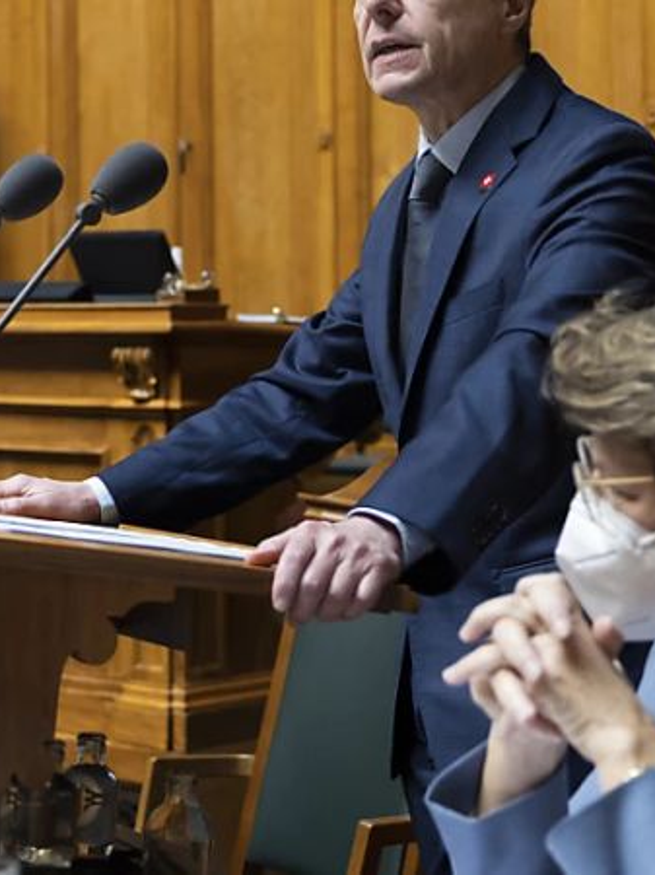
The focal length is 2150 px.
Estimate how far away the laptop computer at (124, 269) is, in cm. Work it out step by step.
Opposite edges: (73, 264), (178, 264)
True span ≈ 23.7 cm
Apparent span = 178 − 73 = 105 px
Depth = focal length × true span / apparent span = 2150 × 23.7 / 105 = 485.3 cm
